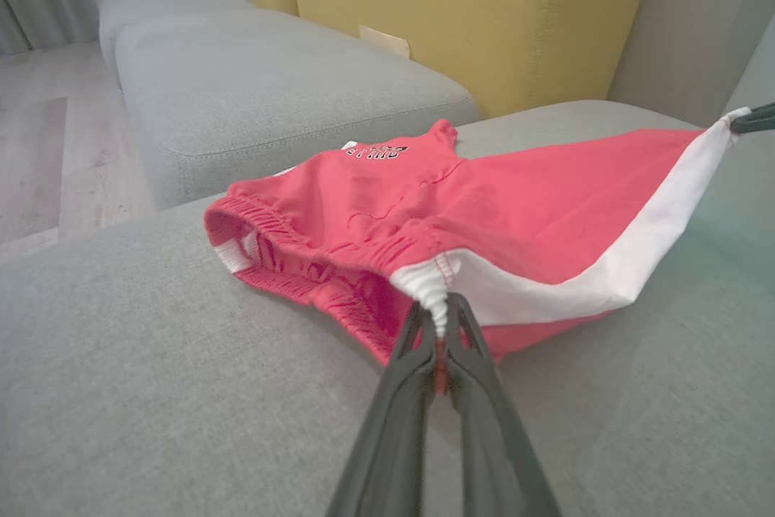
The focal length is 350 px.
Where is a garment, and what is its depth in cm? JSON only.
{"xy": [481, 209], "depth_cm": 24.3}
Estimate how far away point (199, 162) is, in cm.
44.3
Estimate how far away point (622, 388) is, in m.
0.177
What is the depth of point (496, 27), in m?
0.639
